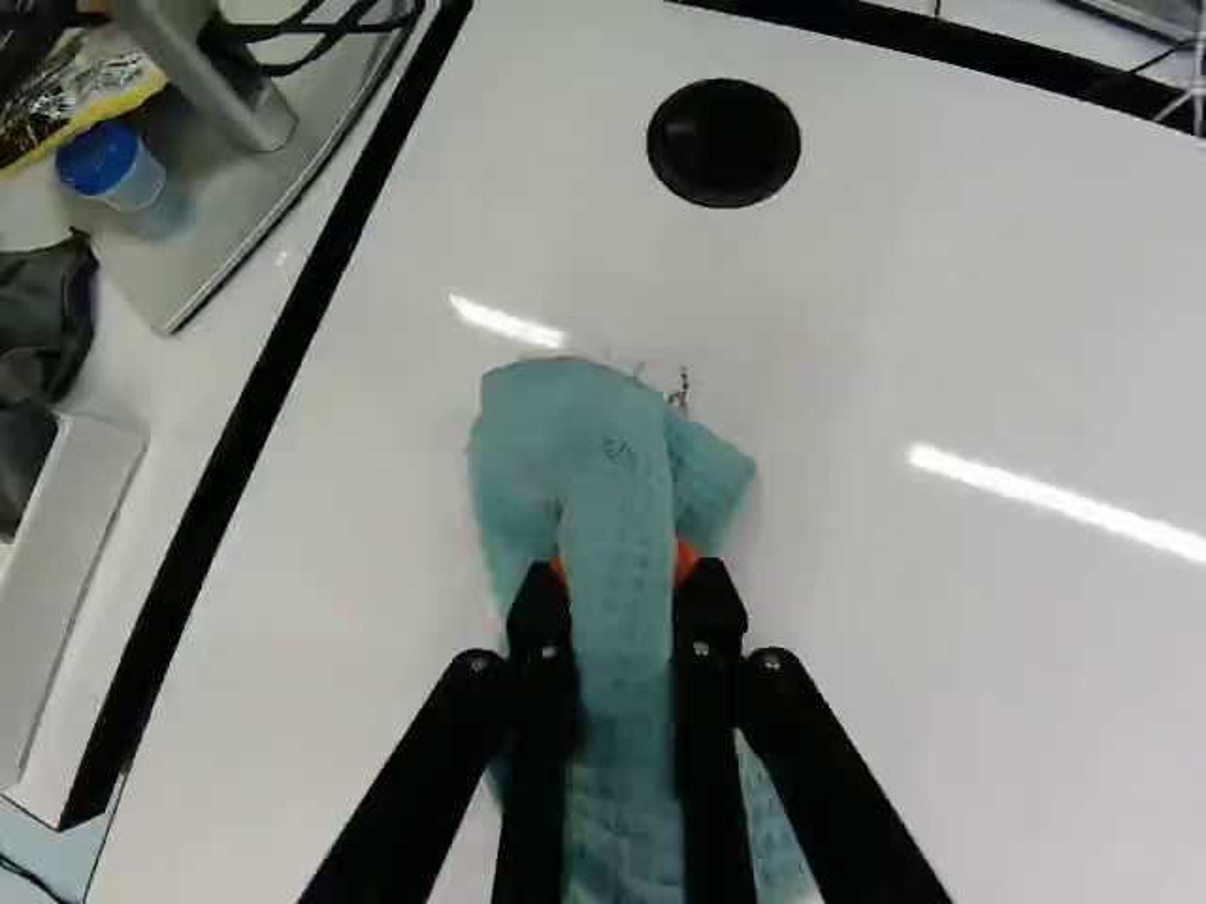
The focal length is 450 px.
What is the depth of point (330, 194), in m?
0.324
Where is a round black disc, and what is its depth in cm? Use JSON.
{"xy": [724, 142], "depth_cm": 26.0}
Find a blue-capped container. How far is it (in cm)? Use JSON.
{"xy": [115, 164], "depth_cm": 29.0}
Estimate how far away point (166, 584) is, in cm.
28.0
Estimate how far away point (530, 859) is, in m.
0.081
